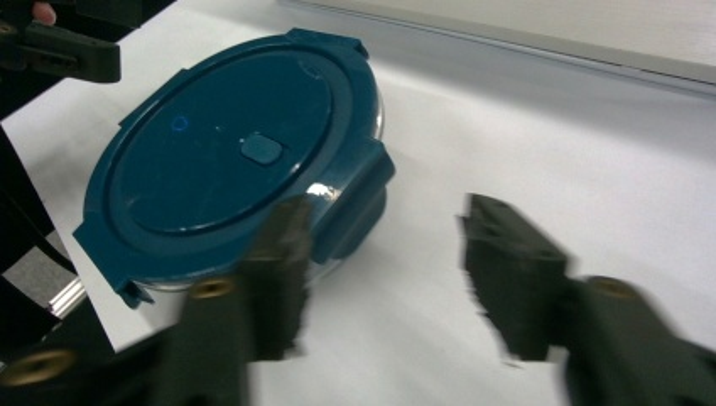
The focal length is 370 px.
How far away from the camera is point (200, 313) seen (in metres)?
0.062

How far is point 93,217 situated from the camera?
0.535 ft

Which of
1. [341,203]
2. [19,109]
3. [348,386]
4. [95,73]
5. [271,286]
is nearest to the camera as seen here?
[271,286]

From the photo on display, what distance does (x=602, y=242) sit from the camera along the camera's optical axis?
0.535ft

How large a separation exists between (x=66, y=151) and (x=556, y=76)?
0.404 m

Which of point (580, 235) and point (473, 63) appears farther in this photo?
point (473, 63)

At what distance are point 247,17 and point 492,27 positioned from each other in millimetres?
260

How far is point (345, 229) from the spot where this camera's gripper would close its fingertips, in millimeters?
26

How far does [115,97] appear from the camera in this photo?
36.5 centimetres

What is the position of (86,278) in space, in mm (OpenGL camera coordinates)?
(-177, -50, -239)

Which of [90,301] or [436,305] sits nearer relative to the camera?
[436,305]

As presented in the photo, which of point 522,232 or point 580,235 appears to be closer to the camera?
point 522,232

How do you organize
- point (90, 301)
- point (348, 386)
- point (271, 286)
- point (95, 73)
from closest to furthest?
1. point (271, 286)
2. point (348, 386)
3. point (95, 73)
4. point (90, 301)

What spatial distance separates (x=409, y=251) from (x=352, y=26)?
22.4cm

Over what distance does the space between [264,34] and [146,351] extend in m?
0.355

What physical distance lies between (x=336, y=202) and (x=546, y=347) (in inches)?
3.07

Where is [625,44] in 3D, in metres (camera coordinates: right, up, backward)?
(0.152, 0.089, -0.206)

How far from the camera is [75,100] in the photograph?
383 mm

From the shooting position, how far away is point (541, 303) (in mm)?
73

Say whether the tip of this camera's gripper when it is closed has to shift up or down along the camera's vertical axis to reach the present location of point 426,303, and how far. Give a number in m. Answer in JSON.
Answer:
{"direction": "down", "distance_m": 0.041}

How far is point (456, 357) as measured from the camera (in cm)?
15.5

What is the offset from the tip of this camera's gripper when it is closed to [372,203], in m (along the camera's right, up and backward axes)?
(-0.003, 0.006, -0.029)

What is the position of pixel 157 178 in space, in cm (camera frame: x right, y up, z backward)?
(-9.0, 1.1, -16.6)

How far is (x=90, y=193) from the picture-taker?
17.2 cm

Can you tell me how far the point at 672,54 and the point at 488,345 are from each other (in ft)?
0.595

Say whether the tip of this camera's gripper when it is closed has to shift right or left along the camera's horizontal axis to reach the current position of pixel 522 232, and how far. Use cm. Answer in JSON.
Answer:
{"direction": "right", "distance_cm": 2.7}

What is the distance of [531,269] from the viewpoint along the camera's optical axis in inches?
2.76
